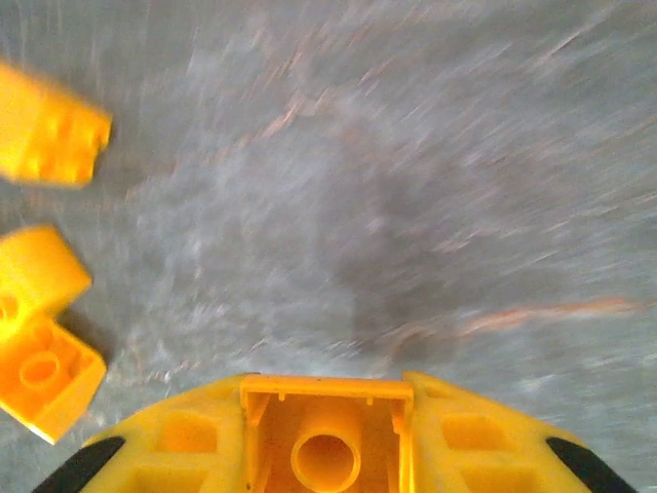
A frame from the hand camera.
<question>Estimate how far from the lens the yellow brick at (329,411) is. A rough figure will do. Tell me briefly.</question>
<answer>Maybe 9 centimetres.</answer>
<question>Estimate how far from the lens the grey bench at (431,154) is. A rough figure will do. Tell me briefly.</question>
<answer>Maybe 14 centimetres.</answer>
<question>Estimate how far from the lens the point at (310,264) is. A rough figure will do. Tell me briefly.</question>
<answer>Maybe 15 centimetres.</answer>
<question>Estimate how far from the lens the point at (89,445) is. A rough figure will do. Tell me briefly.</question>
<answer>Maybe 6 centimetres.</answer>
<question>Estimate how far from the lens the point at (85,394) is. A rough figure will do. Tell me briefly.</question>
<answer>Maybe 17 centimetres.</answer>
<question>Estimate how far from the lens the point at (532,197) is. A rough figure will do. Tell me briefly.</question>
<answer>Maybe 14 centimetres.</answer>
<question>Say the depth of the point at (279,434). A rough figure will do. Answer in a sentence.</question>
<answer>The point at (279,434) sits about 9 centimetres away.</answer>
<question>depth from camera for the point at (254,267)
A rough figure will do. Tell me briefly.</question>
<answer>About 16 centimetres.</answer>
